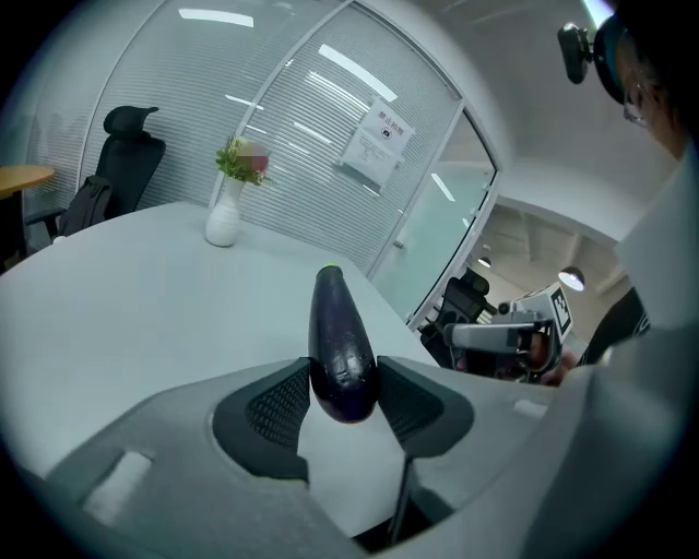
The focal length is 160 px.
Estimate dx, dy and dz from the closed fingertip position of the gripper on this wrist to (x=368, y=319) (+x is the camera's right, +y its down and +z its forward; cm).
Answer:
(5.1, 6.9, 36.9)

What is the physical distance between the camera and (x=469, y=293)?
1.354m

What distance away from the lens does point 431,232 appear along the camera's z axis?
6.072 feet

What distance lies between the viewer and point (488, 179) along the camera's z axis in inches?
55.04

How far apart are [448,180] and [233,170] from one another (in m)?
2.283

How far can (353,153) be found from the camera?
0.818m

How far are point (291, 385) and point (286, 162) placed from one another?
987 millimetres

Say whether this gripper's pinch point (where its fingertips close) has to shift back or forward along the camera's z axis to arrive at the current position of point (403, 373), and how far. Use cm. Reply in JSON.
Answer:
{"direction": "back", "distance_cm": 2.8}

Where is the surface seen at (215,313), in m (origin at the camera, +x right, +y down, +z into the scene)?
(-0.232, 0.062, 0.239)

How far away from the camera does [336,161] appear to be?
821 mm

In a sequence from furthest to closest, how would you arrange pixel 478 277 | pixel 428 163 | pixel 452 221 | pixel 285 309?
pixel 452 221, pixel 478 277, pixel 428 163, pixel 285 309

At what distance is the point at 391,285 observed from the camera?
7.105 ft

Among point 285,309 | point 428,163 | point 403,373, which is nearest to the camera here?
point 403,373

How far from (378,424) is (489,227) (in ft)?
17.117

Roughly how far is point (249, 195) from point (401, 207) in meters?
0.978

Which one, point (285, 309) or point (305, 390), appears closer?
point (305, 390)

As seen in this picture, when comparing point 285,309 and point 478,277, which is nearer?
point 285,309

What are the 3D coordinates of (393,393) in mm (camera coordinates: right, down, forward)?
(27, 71, 87)

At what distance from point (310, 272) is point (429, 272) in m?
1.625

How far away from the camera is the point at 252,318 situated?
10.96 inches

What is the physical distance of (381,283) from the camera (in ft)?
7.578

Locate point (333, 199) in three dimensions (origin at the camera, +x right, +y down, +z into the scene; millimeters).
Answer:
(-90, -471, 921)

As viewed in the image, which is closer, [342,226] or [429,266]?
[342,226]

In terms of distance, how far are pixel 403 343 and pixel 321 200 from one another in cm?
84.9

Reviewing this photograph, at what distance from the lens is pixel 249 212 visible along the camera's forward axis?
30.76 inches

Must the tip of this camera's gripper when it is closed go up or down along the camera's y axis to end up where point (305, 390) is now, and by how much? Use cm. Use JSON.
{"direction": "down", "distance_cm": 2.3}

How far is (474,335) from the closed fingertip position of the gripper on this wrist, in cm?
12.0
